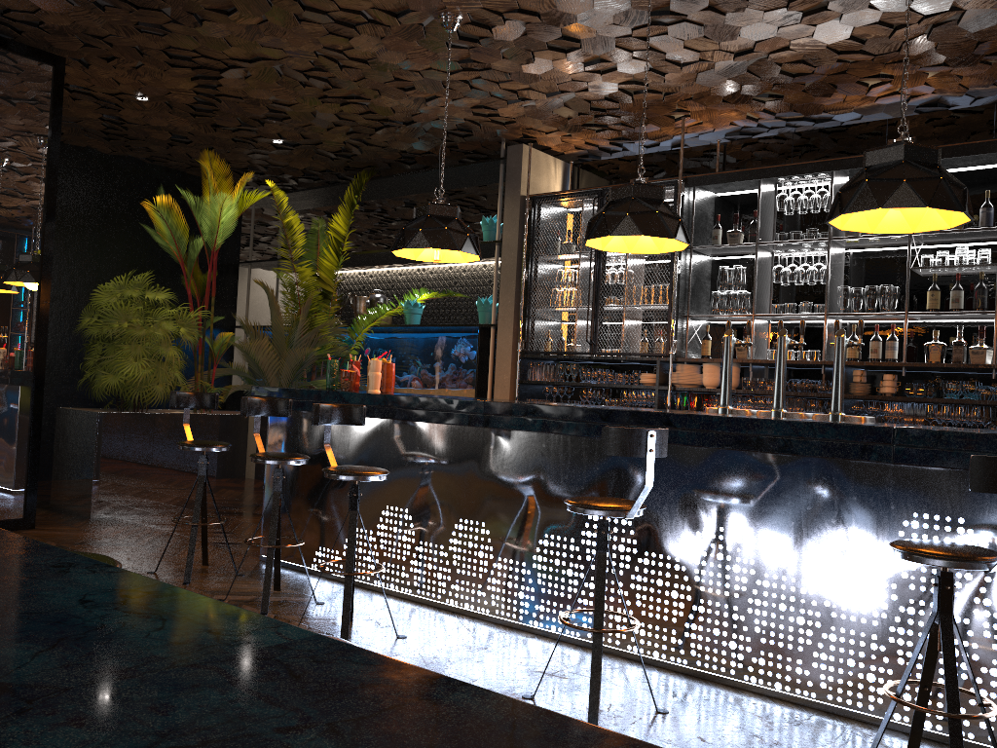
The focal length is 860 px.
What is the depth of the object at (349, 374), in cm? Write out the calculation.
Opposite edges: (350, 360), (350, 392)
Actual size ≈ 20.3 cm
Size in the image = 392 − 360 = 32 px
Depth = focal length × actual size ÷ size in the image = 860 × 20.3 ÷ 32 = 545.6 cm
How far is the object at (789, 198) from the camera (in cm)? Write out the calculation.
Opposite edges: (792, 186), (788, 216)
Actual size ≈ 24.0 cm
Size in the image = √((792 − 788)² + (216 − 186)²) = 30 px
Depth = focal length × actual size ÷ size in the image = 860 × 24.0 ÷ 30 = 688.0 cm
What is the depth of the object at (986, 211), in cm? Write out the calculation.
Opposite edges: (987, 189), (987, 227)
Actual size ≈ 26.7 cm
Size in the image = 227 − 189 = 38 px
Depth = focal length × actual size ÷ size in the image = 860 × 26.7 ÷ 38 = 604.3 cm
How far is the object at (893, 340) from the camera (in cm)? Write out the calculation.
Opposite edges: (893, 323), (891, 361)
Actual size ≈ 28.0 cm
Size in the image = √((893 − 891)² + (361 − 323)²) = 38 px
Depth = focal length × actual size ÷ size in the image = 860 × 28.0 ÷ 38 = 633.7 cm
